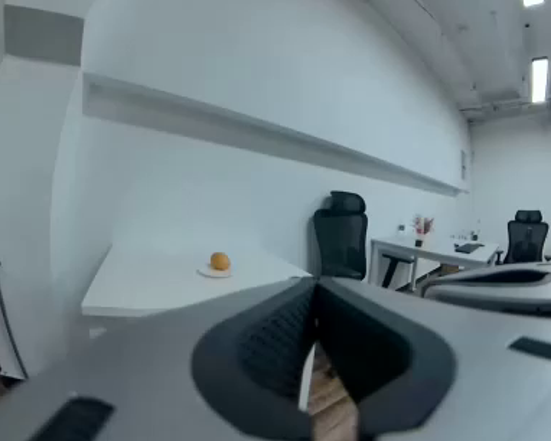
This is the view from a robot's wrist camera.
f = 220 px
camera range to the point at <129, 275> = 0.7 m
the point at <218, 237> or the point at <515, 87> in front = the point at <218, 237>
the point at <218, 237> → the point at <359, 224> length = 1.0 m
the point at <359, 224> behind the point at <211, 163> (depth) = 0.5 m
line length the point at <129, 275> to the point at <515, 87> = 5.2 m
